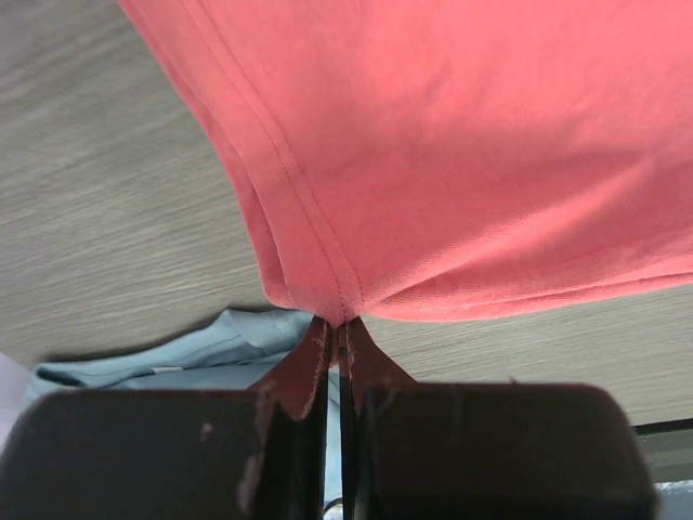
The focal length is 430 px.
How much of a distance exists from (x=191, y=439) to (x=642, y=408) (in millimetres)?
403

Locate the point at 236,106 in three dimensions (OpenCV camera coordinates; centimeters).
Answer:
(-4.5, -6.3, 17.1)

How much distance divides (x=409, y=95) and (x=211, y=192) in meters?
0.10

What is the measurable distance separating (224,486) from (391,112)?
0.540 feet

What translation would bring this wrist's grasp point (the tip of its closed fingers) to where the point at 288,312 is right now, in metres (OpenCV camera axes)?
(-0.032, 0.012, 0.105)

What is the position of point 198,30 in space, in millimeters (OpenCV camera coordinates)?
(-55, -85, 155)

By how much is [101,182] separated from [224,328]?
10.8cm

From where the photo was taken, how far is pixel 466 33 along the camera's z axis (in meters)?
0.15

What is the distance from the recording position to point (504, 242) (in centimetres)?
19.1

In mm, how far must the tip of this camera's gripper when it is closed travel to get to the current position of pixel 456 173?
85

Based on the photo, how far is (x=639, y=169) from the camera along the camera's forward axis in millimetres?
183

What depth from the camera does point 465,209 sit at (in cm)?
18.6

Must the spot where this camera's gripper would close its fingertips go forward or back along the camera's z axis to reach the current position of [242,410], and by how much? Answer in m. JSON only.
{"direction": "back", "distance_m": 0.117}

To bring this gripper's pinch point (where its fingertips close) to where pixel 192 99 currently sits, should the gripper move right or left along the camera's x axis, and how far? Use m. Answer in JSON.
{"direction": "left", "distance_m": 0.059}

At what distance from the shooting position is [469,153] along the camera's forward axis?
183 millimetres

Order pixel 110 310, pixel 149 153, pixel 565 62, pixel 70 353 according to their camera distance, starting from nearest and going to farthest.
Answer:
pixel 565 62
pixel 149 153
pixel 110 310
pixel 70 353

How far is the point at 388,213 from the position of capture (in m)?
0.18

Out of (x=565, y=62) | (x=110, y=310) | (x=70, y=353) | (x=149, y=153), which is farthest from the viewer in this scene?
(x=70, y=353)

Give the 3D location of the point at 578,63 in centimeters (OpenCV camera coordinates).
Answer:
(8.8, -7.6, 16.1)

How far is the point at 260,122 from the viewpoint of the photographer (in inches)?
6.88

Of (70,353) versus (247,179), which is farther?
(70,353)

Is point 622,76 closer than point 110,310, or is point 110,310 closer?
point 622,76

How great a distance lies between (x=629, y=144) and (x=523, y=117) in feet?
0.16

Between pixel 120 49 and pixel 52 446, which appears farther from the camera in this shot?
pixel 120 49

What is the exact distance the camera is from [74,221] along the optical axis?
217mm

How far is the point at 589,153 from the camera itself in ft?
0.59

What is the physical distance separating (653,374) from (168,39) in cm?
35.9
